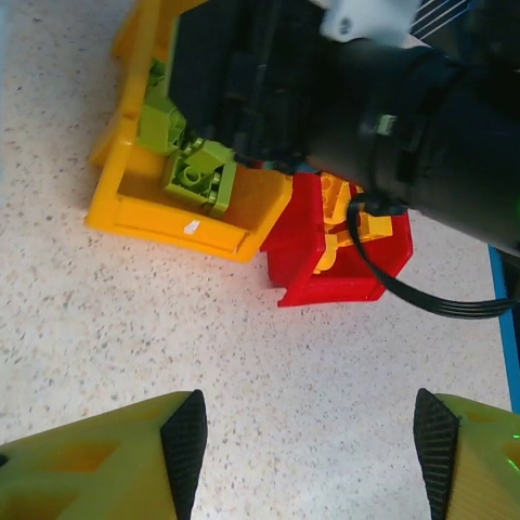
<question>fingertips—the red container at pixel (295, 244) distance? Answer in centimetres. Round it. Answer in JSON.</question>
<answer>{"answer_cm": 25}</answer>
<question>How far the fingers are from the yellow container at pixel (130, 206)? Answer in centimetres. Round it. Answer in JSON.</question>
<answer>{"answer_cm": 21}</answer>
